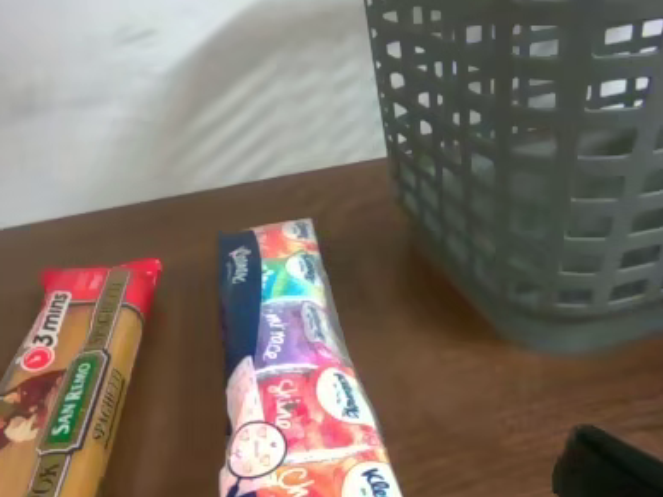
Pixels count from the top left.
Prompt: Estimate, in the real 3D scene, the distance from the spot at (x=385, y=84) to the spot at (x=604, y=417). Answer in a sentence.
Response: Measured point to point, the spot at (x=385, y=84) and the spot at (x=604, y=417) are 253 mm apart.

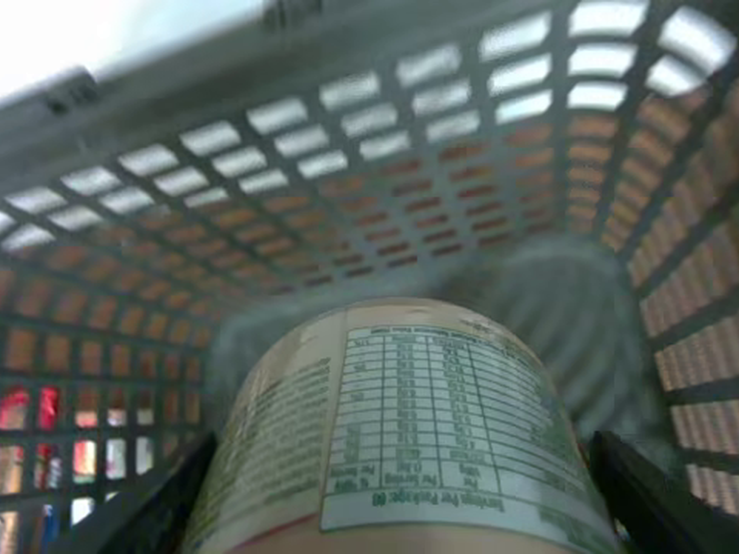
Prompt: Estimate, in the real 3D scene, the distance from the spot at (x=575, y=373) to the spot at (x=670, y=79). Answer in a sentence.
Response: Measured point to point, the spot at (x=575, y=373) and the spot at (x=670, y=79) are 215 mm apart.

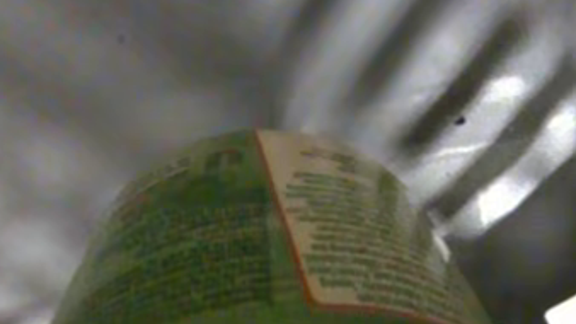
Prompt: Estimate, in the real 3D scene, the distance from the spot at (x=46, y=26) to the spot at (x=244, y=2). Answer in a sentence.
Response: Measured point to point, the spot at (x=46, y=26) and the spot at (x=244, y=2) are 45 mm apart.

